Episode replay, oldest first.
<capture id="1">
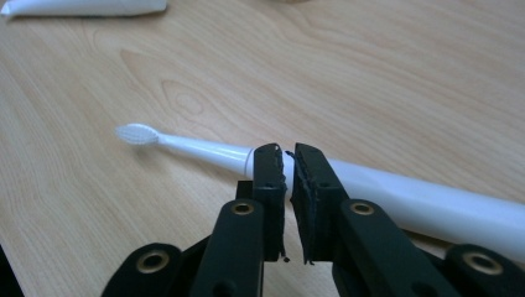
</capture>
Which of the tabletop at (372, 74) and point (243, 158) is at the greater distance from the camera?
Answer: tabletop at (372, 74)
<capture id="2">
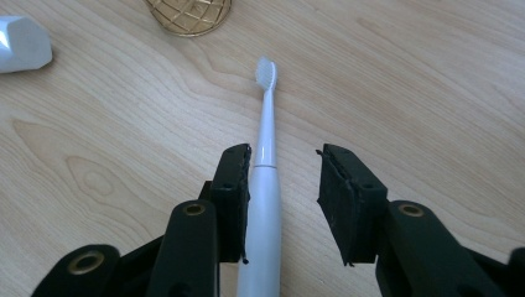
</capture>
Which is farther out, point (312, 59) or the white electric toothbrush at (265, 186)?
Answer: point (312, 59)
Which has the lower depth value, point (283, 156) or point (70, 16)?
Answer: point (283, 156)
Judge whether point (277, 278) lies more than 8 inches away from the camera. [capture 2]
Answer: No.
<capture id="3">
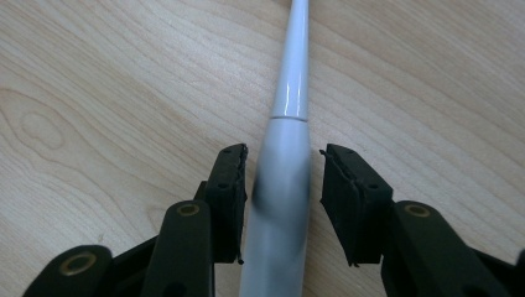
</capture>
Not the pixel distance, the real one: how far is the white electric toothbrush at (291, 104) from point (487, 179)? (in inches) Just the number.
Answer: 3.8
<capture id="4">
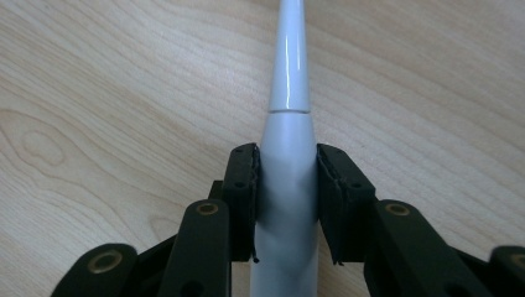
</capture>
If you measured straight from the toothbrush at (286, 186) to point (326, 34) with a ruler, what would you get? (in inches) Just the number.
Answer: 3.1
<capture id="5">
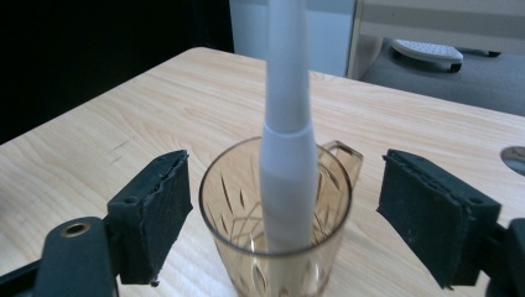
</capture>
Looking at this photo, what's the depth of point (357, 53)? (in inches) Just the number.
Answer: 52.7
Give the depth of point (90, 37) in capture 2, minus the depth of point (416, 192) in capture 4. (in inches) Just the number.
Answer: 4.3
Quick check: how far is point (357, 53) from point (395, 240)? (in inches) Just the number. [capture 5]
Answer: 51.2
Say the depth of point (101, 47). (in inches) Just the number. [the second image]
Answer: 8.8
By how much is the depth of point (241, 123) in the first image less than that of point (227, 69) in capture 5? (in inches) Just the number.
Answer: 11.6
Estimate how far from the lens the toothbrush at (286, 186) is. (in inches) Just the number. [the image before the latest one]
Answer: 3.4
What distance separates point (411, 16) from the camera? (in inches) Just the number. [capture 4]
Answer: 4.8
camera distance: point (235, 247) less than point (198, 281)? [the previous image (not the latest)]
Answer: No.
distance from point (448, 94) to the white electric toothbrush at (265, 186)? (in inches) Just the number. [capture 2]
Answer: 6.2
